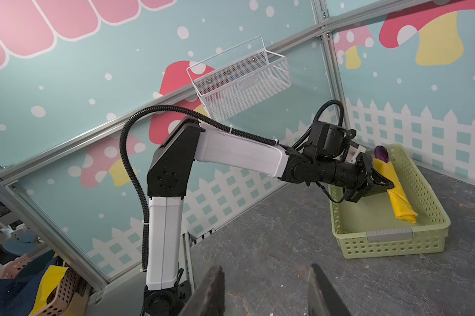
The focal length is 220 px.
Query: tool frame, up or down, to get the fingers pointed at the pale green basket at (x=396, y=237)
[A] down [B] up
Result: A
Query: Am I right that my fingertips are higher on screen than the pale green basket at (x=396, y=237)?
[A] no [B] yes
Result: A
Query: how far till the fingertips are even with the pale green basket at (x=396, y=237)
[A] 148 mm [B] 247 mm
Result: B
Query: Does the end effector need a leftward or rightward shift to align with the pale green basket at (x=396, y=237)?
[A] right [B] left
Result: A
